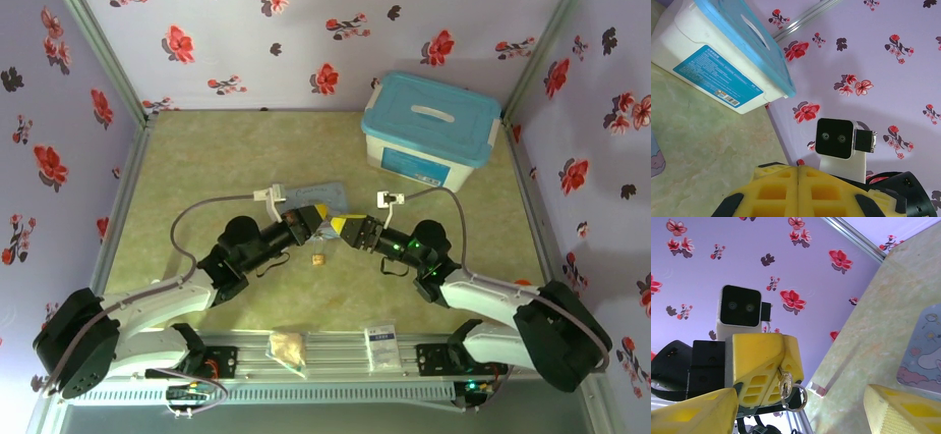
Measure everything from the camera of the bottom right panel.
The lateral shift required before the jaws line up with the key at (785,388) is one centimetre left.
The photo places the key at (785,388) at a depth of twelve centimetres.
